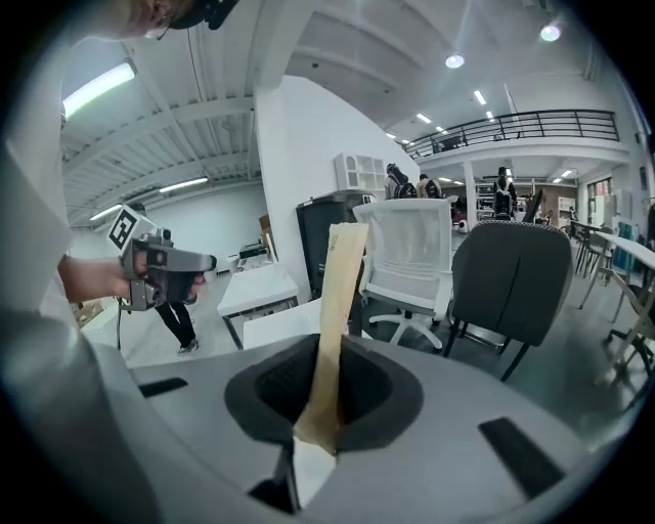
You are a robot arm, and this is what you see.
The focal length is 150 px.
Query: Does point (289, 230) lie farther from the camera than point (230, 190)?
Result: no
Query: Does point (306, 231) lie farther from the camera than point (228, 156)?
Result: no
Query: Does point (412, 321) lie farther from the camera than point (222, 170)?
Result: no
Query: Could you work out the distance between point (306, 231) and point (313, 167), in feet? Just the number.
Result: 4.6
